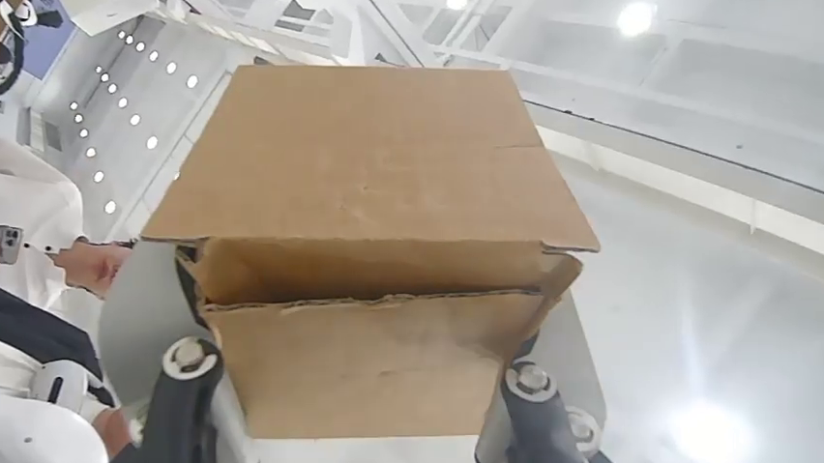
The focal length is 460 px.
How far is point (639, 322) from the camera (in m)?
5.00
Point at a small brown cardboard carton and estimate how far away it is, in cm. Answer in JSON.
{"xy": [382, 230], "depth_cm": 8.4}
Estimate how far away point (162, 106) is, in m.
7.58
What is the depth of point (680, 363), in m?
4.66
